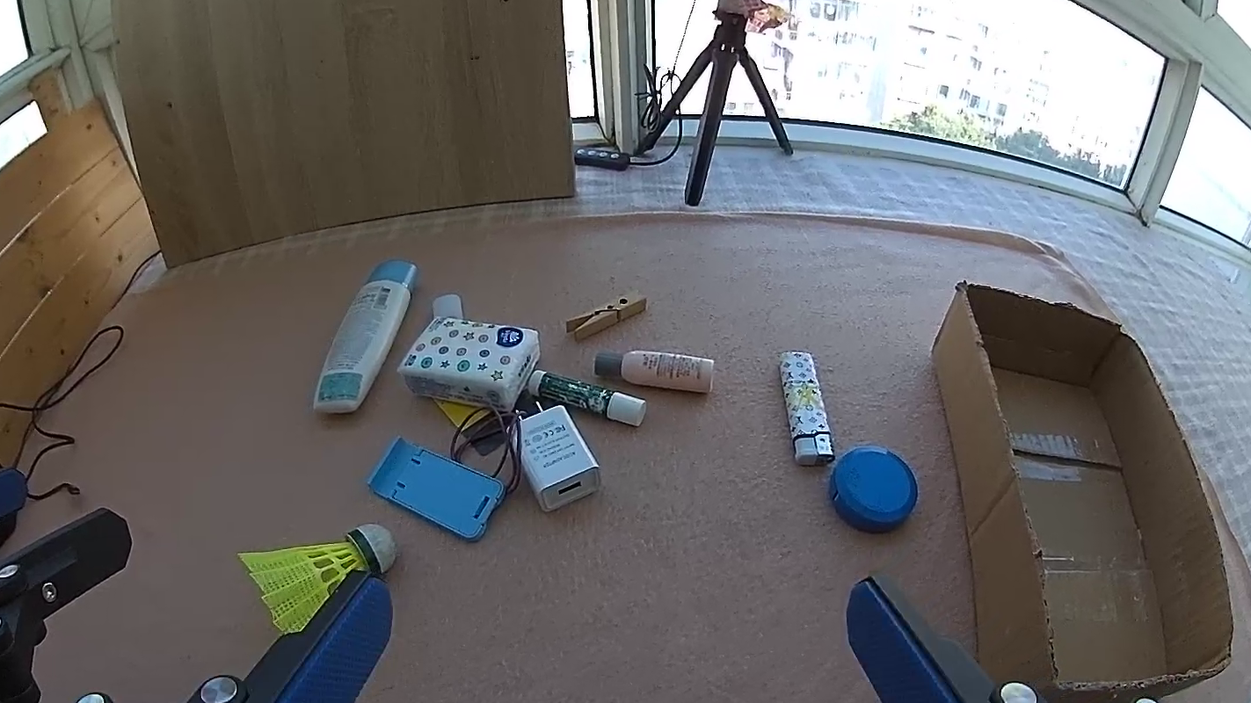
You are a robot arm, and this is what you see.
**As the frame is displayed, does the open cardboard box at 1081,479 sit down or up from the white lotion bottle at 363,347?**
down

**Can you tell me if the small pink bottle at 664,371 is right or left of the blue phone stand at 435,488 in this shot?**
right

**Direction check: does moving the small pink bottle at 664,371 to the tissue pack mean going left or right in the image?**
left

**Tell me whether the tissue pack is left or right of the round blue lid in the image.**
left

**Which way, left or right, should the open cardboard box at 1081,479 be dragged across the image to reach the yellow shuttlecock?**
left

